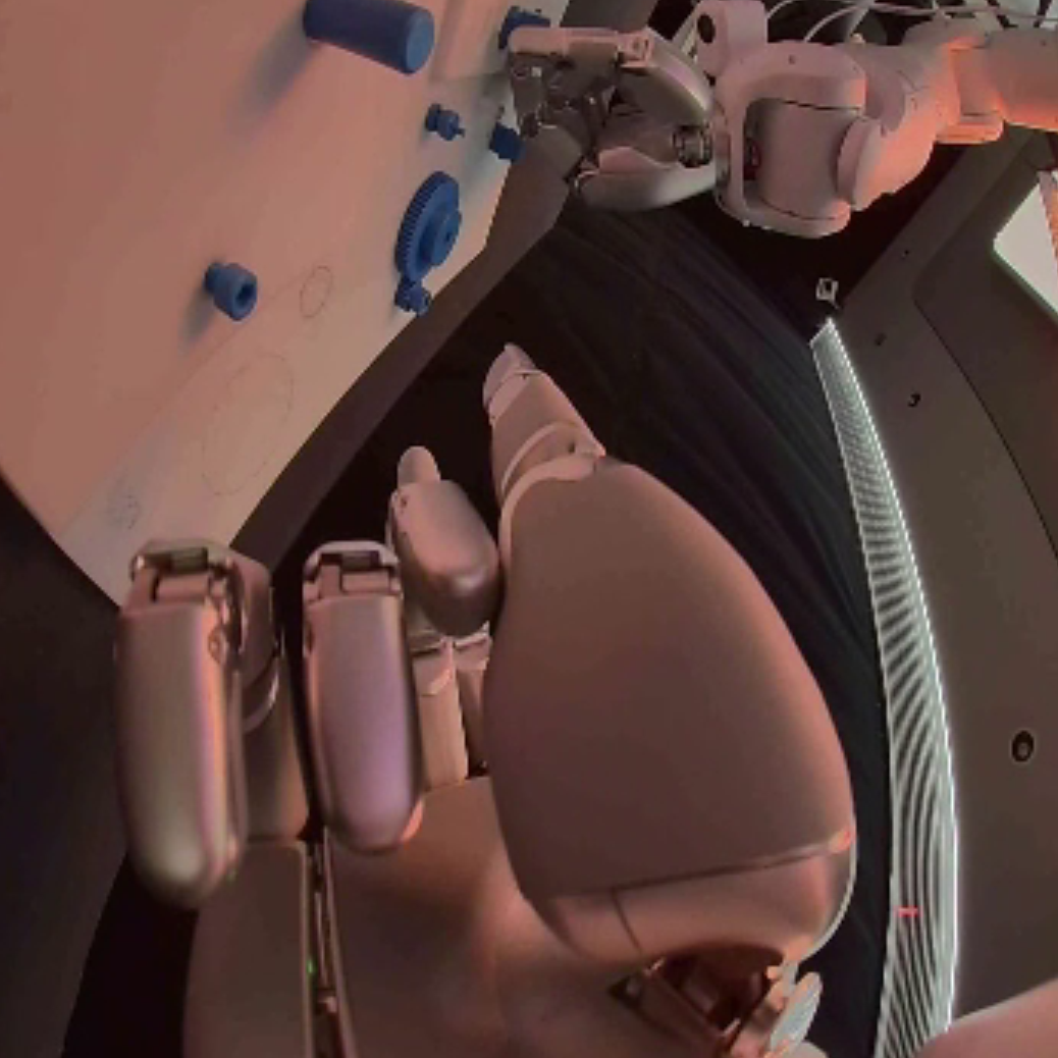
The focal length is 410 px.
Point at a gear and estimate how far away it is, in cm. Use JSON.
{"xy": [435, 221], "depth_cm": 23.3}
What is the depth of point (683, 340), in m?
1.384
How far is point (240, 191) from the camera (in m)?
0.093
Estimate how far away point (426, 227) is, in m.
0.232
